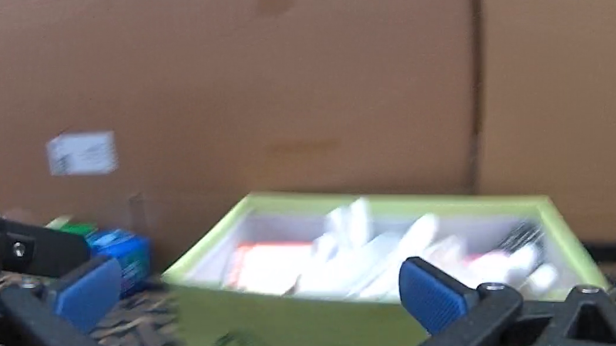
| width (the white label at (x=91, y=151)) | 1.7 inches |
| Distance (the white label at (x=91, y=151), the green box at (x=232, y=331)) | 10.3 inches |
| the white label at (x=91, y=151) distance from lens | 17.2 inches |
